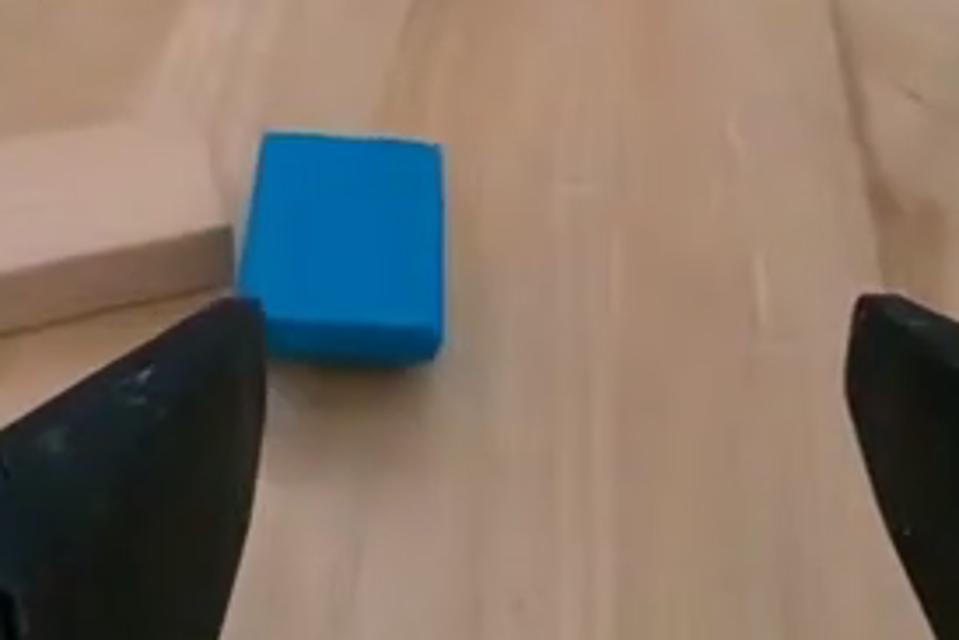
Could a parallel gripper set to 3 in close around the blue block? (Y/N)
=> Y
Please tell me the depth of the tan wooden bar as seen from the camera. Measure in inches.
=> 6.7 in
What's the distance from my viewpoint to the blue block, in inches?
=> 6.5 in
